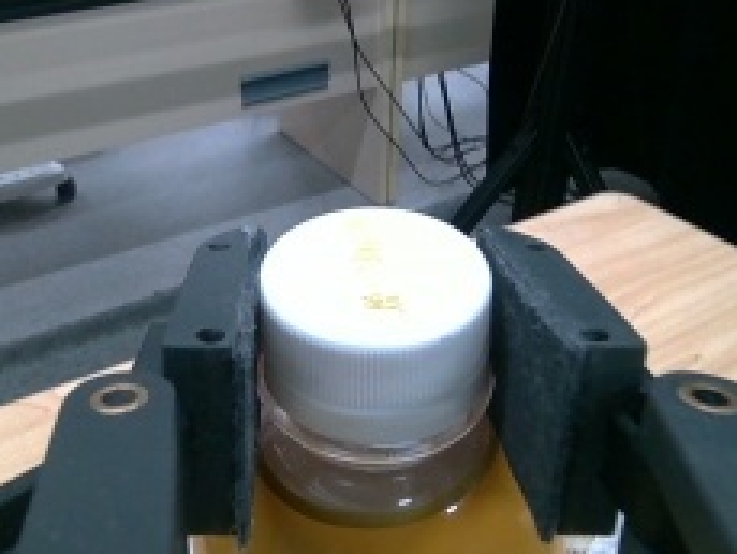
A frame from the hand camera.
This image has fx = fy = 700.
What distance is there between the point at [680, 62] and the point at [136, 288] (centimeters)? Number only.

124

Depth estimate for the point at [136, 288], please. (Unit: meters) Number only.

1.48

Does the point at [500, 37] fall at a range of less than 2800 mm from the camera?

Yes.

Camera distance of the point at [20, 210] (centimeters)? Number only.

173

